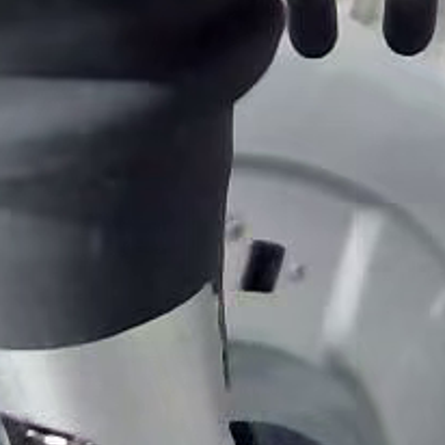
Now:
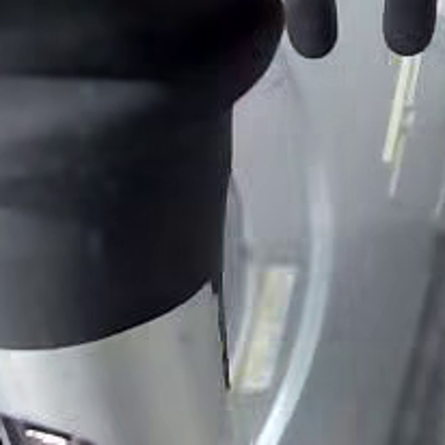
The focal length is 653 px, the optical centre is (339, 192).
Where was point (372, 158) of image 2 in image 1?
out of view
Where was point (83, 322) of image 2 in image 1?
on the gripper
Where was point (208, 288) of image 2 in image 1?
on the gripper
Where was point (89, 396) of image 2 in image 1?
on the gripper
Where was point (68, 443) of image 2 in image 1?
on the gripper
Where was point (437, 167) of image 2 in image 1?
out of view
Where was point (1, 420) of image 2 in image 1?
on the gripper
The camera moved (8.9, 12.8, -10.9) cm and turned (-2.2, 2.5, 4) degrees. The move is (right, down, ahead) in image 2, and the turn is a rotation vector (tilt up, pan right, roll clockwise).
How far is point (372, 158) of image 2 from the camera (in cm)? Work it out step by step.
In image 1: out of view, so can't triangulate
Depth by eye ≈ 51.8 cm
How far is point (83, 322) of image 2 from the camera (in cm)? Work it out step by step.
In image 1: it moves with the camera, so can't triangulate
Depth by eye ≈ 6.4 cm
